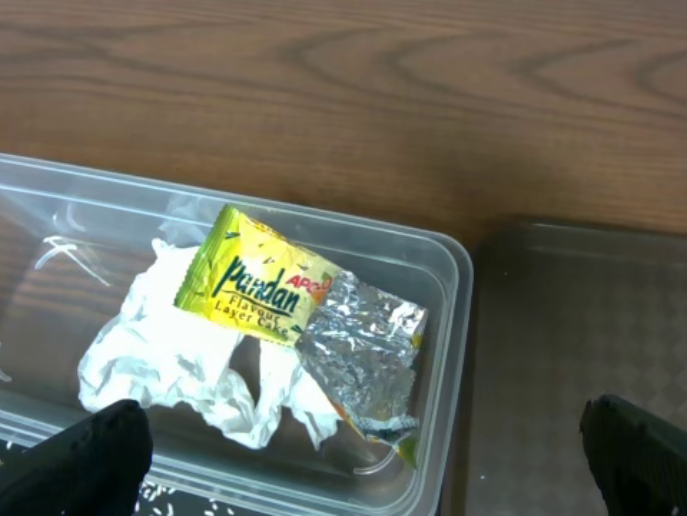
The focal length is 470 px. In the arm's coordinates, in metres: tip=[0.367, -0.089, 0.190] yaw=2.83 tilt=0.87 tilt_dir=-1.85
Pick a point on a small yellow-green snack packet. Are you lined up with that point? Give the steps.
Small yellow-green snack packet: at (255, 285)
Going straight down, the gripper lands at: (371, 449)
Gap right in the picture: about -0.059 m
Gap up in the picture: about 0.077 m
Picture right, in the arm's axes = (cos(yaw), sin(yaw)) = (cos(2.83), sin(2.83)) = (-0.952, 0.307)
Picture up, in the arm's axes = (-sin(yaw), cos(yaw)) = (-0.307, -0.952)
Move = gap right * picture right + gap up * picture up = -0.059 * (-0.952, 0.307) + 0.077 * (-0.307, -0.952) = (0.033, -0.091) m
Goal = tip + move = (0.367, -0.089) + (0.033, -0.091) = (0.400, -0.180) m
Distance to move = sqrt(0.033^2 + (-0.091)^2) = 0.097 m
Lined up (within 0.02 m)? 0.097 >= 0.02, so no
